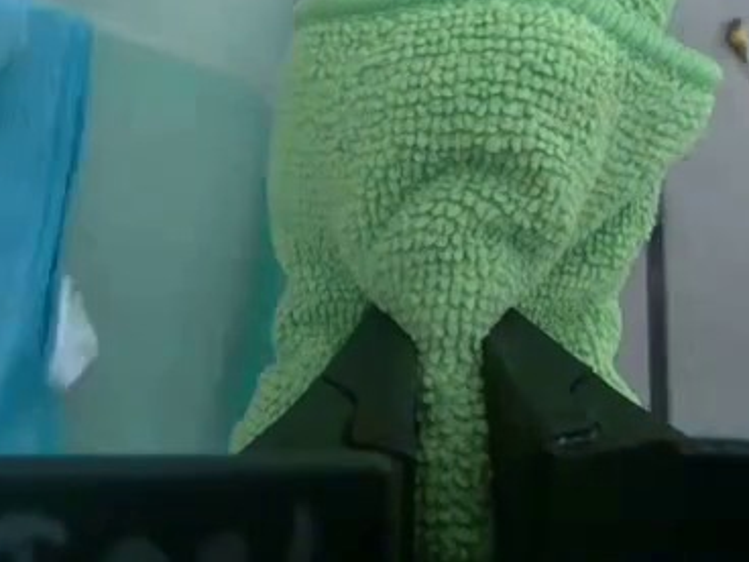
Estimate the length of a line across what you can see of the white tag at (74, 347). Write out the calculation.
Real span ≈ 2.7 cm
Edge pixels: (69, 386), (81, 295)
Span in the image = √((81 − 69)² + (386 − 295)²) = 92 px
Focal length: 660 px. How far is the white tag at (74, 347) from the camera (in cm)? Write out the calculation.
Distance = focal length × real span / span in the image = 660 × 2.7 / 92 = 19.4 cm
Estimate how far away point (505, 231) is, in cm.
9.1
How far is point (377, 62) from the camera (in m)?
0.099
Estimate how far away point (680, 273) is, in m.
1.722
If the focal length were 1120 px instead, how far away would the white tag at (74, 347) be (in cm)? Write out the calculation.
Distance = focal length × real span / span in the image = 1120 × 2.7 / 92 = 32.9 cm
